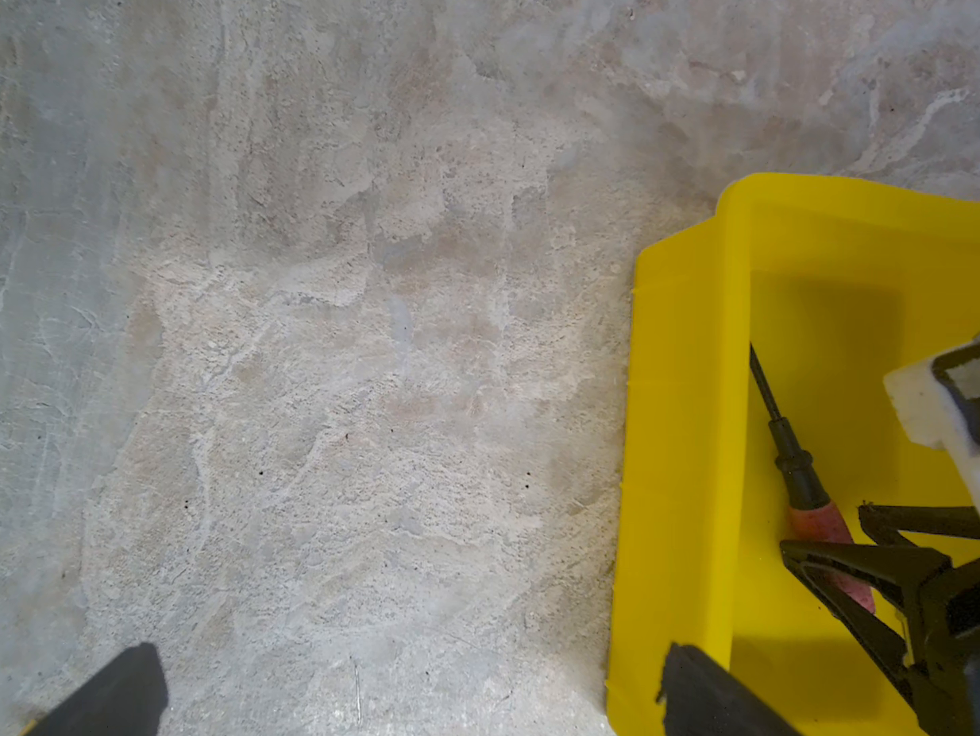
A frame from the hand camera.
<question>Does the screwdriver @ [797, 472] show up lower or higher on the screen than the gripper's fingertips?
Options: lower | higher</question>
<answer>higher</answer>
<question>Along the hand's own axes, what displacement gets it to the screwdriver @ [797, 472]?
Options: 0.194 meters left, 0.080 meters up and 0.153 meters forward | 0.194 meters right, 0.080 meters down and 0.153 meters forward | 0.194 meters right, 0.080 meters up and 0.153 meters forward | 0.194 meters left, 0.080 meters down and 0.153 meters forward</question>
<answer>0.194 meters right, 0.080 meters down and 0.153 meters forward</answer>
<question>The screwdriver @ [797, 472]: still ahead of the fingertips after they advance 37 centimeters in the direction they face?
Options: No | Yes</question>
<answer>No</answer>
